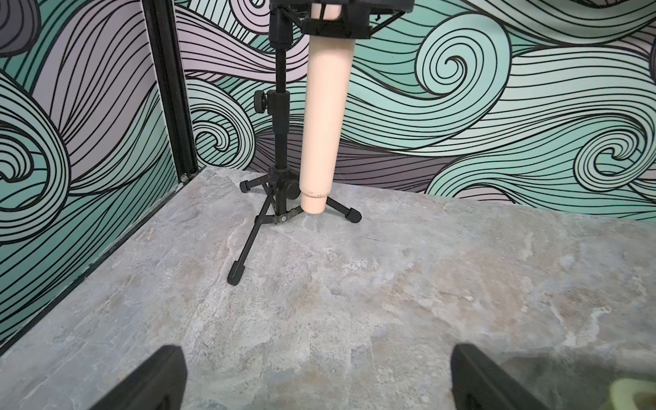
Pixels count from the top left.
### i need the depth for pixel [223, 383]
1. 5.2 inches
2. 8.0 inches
2.

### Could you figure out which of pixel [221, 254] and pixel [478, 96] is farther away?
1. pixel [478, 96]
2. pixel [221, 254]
1.

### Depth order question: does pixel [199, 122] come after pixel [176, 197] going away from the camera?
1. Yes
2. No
1.

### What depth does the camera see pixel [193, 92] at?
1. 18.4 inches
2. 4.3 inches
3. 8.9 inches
1.

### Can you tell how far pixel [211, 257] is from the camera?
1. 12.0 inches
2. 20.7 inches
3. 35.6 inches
1.

